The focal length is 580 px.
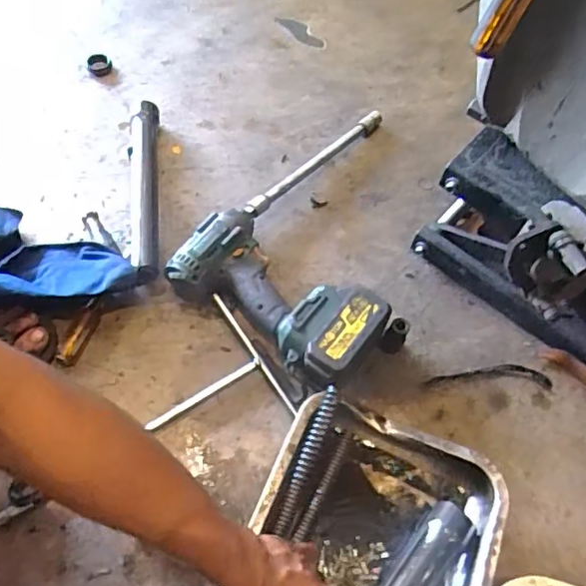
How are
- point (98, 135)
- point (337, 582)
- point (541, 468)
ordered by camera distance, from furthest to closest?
1. point (98, 135)
2. point (541, 468)
3. point (337, 582)

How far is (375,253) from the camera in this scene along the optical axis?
0.80m

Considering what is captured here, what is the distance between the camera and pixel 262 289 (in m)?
0.69

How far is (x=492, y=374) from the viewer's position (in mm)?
727

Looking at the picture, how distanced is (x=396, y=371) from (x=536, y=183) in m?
0.27

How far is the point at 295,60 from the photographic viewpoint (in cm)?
96.9

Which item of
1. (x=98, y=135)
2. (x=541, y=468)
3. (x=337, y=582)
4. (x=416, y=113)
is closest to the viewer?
(x=337, y=582)

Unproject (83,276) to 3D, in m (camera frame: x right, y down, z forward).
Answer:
(-0.253, -0.021, 0.685)

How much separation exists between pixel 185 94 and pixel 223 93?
0.06 metres

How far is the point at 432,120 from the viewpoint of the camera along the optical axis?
0.93 meters

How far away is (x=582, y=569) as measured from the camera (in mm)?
634

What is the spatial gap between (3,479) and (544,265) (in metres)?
0.59

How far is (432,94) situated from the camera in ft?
3.15

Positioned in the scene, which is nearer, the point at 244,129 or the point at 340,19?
the point at 244,129

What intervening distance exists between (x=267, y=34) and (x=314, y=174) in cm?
33.8

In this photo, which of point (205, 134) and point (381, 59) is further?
point (381, 59)

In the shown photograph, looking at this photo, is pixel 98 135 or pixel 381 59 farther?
pixel 381 59

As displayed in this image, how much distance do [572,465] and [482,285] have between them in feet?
0.74

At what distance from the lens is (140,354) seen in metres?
0.69

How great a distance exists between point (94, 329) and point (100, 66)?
46.3 centimetres

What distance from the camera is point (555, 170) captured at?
2.055ft

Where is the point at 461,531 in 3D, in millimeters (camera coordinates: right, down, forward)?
(161, 229, 596)

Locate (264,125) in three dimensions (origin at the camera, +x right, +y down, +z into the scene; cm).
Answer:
(-4.6, -26.2, 89.1)
